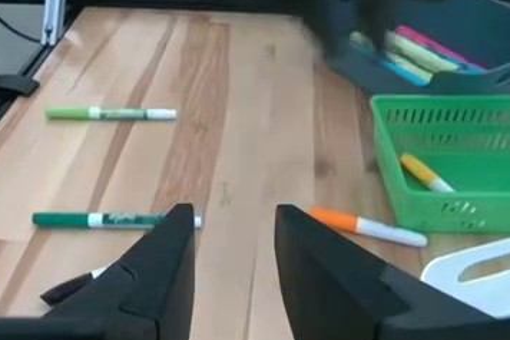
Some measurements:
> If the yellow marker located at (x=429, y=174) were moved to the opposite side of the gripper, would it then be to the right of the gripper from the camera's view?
no
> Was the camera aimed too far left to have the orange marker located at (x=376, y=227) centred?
yes
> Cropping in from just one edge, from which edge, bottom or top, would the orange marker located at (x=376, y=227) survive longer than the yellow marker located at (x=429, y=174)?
top
